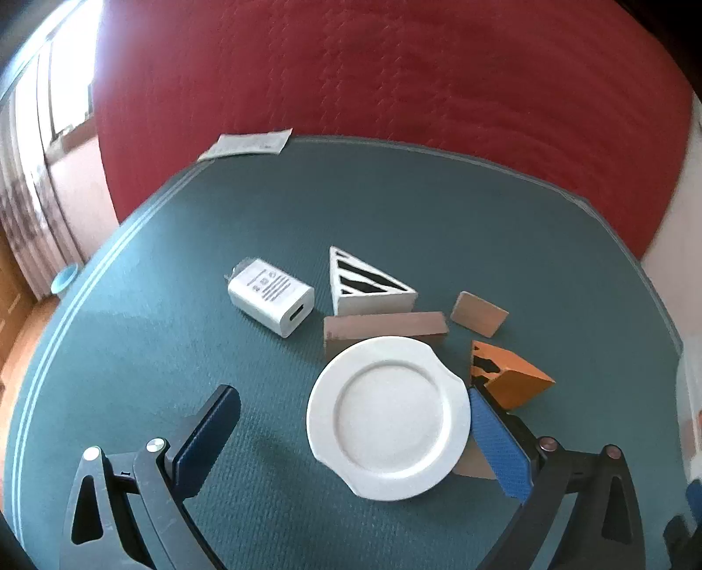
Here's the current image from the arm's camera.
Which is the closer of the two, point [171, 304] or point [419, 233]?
Point [171, 304].
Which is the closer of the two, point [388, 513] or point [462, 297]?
Point [388, 513].
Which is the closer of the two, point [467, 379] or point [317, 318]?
Point [467, 379].
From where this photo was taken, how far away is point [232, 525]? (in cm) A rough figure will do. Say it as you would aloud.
Eight centimetres.
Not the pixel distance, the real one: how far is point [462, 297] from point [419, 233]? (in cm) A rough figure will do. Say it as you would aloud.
Nine centimetres.
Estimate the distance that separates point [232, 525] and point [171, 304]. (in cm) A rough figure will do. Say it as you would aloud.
Fourteen centimetres.
